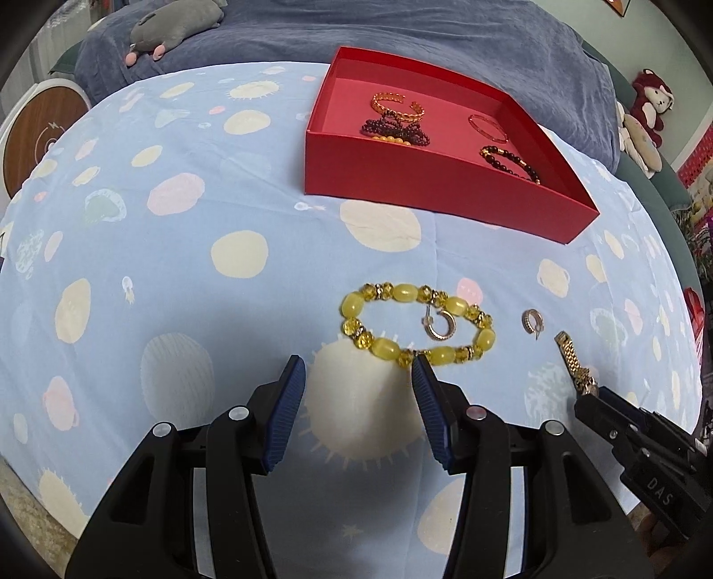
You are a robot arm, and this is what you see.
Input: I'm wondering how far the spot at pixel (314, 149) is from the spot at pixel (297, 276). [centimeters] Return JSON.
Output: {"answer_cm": 7.2}
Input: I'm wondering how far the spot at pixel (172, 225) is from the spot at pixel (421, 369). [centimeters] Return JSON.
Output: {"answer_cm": 16.9}
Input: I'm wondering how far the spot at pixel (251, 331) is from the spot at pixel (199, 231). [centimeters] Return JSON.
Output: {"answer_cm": 7.5}
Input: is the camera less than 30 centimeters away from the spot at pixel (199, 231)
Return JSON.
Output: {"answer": true}
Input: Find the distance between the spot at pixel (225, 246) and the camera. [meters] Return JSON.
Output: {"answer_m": 0.145}
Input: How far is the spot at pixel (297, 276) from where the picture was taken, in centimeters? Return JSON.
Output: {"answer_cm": 14.4}
